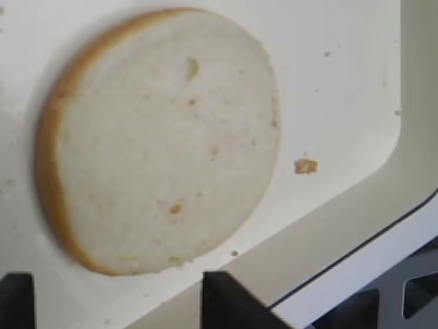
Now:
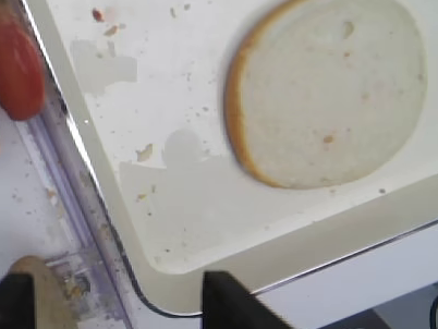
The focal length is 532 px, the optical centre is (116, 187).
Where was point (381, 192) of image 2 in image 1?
[234, 254]
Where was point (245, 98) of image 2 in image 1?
[65, 167]
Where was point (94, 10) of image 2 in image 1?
out of view
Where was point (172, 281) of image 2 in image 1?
out of view
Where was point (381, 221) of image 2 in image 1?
hidden
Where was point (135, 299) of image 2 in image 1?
out of view
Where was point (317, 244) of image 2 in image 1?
out of view
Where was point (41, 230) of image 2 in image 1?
out of view
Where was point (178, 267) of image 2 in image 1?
out of view
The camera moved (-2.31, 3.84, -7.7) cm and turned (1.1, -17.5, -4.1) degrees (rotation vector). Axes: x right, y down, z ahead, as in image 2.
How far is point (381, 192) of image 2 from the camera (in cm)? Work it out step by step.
In image 1: (234, 254)
Lens distortion: small
Without the rotation = (234, 254) rotated by (-1.1, 17.5, 4.1) degrees = (417, 289)
Parallax in y = 289 - 192 = 97 px
Pixels from centre = 289 - 187 = 102 px
Depth = (focal length * move down - pixels from centre * move ahead) / parallax = (532 * 3.84 - 102 * (-7.7)) / 97 = (2042.88 - (-785.4)) / 97 = 2828.28 / 97 = 29.2 cm
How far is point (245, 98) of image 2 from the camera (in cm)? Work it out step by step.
In image 1: (65, 167)
Lens distortion: small
Without the rotation = (65, 167) rotated by (-1.1, 17.5, 4.1) degrees = (230, 179)
Parallax in y = 179 - 98 = 81 px
Pixels from centre = 179 - 187 = -8 px
Depth = (focal length * move down - pixels from centre * move ahead) / parallax = (532 * 3.84 - (-8) * (-7.7)) / 81 = (2042.88 - 61.6) / 81 = 1981.28 / 81 = 24.5 cm
